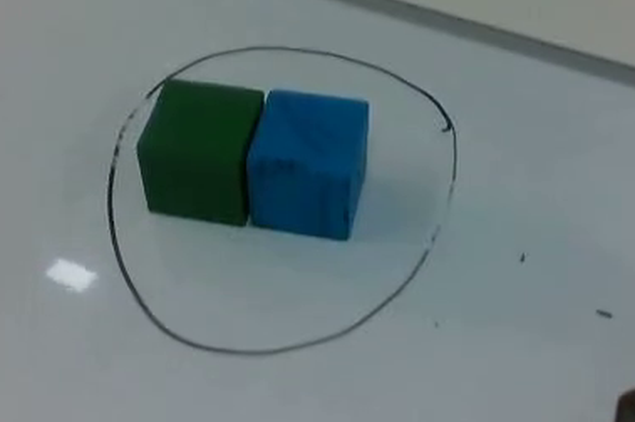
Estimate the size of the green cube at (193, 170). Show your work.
Physical span ≈ 6.4 cm
Edges: (187, 217), (205, 84)
Apparent span = √((205 − 187)² + (217 − 84)²) = 134 px
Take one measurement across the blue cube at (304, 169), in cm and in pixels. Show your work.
Physical span ≈ 6.6 cm
Edges: (296, 232), (315, 96)
Apparent span = √((315 − 296)² + (232 − 96)²) = 137 px
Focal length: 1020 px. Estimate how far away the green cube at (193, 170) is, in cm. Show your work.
Distance from the camera = focal length × physical span / apparent span = 1020 × 6.4 / 134 = 48.7 cm
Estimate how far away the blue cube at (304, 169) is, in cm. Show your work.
Distance from the camera = focal length × physical span / apparent span = 1020 × 6.6 / 137 = 49.1 cm
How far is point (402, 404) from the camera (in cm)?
43.0
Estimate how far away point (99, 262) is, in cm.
48.6
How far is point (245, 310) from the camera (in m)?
0.464
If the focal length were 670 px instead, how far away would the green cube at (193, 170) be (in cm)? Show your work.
Distance from the camera = focal length × physical span / apparent span = 670 × 6.4 / 134 = 32.0 cm
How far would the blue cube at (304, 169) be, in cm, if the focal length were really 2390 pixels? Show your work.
Distance from the camera = focal length × physical span / apparent span = 2390 × 6.6 / 137 = 115.1 cm
